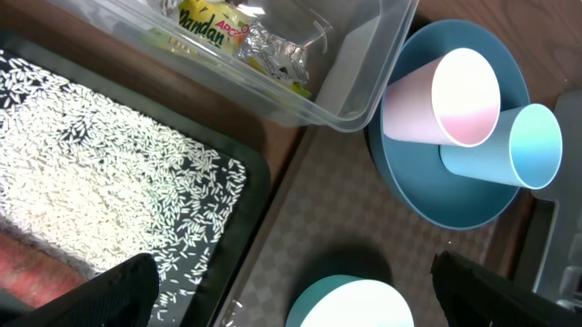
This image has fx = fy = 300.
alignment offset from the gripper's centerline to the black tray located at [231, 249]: left: 5.2 centimetres, down: 10.1 centimetres
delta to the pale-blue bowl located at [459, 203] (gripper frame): right: 17.9 centimetres, down: 10.5 centimetres, forward: 19.6 centimetres
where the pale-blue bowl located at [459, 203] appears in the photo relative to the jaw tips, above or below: above
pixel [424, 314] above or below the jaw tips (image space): below
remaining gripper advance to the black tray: 12.0 centimetres
